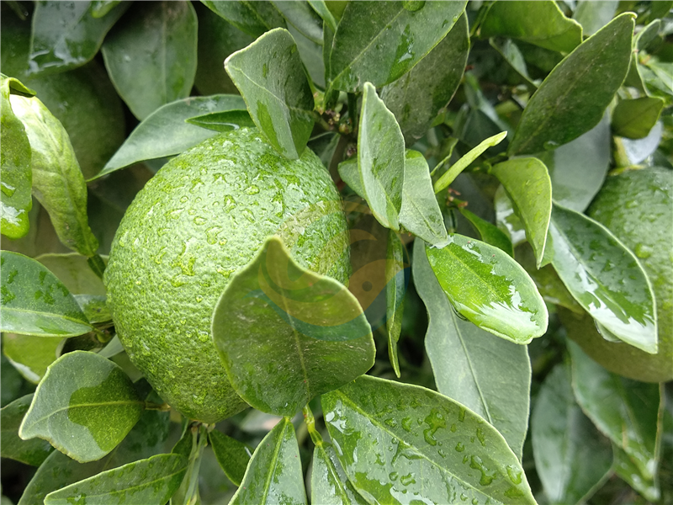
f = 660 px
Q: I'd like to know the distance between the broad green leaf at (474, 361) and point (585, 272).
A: 0.047 m
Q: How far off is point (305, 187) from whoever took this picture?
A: 0.170 m
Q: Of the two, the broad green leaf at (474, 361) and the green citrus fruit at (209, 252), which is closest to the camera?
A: The green citrus fruit
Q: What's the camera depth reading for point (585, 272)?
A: 0.205 m
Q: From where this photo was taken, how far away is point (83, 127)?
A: 0.227 m
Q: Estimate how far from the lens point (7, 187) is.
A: 0.163 m
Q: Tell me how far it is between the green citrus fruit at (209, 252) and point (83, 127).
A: 0.101 m
